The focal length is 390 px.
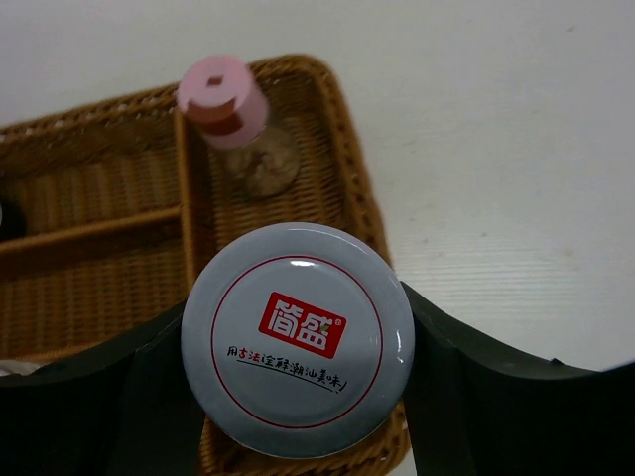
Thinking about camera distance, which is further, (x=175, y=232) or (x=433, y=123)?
(x=433, y=123)

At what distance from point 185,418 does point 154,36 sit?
0.422 meters

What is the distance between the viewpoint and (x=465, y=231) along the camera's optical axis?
1.003ft

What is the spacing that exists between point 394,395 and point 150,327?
0.209 feet

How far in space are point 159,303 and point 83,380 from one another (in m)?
0.267

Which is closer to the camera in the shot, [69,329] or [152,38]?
[69,329]

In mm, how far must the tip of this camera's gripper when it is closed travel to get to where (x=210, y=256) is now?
168

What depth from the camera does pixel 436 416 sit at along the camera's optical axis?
0.089 metres

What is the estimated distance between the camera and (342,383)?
0.095 metres

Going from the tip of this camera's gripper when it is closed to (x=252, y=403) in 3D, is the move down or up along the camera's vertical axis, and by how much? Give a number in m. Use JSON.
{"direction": "down", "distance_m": 0.020}

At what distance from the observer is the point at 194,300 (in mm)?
98

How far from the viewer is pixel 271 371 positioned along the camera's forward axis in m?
0.095

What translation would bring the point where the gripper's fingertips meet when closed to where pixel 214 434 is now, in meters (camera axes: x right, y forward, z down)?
(-0.058, 0.086, 0.098)

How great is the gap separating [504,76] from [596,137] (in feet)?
0.298

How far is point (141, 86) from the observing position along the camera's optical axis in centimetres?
38.7

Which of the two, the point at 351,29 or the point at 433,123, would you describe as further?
the point at 351,29

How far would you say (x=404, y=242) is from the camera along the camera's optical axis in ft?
1.016

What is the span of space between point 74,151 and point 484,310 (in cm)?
36.5

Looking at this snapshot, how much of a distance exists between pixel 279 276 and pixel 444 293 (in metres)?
0.225

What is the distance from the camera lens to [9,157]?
33.1 centimetres

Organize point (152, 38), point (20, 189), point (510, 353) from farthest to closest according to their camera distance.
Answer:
1. point (152, 38)
2. point (20, 189)
3. point (510, 353)

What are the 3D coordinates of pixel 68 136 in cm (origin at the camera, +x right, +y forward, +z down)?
(-20.8, 32.1, -8.8)

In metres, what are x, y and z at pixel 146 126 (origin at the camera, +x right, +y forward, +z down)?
(-0.145, 0.326, -0.097)

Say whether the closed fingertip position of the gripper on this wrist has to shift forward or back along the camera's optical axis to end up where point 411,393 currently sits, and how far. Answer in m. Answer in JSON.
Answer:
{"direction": "back", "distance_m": 0.037}

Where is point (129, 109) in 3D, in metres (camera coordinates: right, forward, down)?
(-0.150, 0.307, -0.105)

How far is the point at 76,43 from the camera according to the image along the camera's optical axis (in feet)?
1.361

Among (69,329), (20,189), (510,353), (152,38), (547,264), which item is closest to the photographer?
(510,353)
